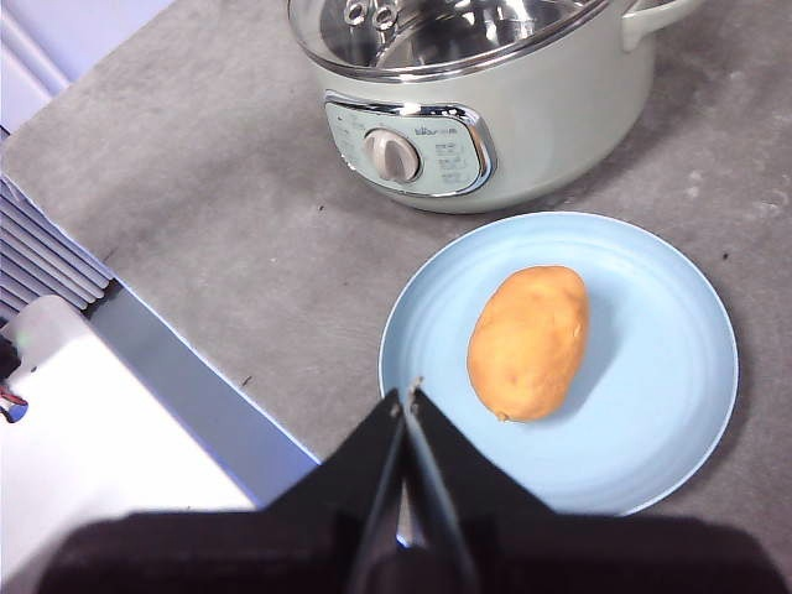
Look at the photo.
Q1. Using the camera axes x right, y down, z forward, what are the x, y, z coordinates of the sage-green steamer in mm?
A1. (87, -98, 348)

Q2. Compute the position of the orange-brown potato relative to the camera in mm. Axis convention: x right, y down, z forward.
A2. (65, 25, 293)

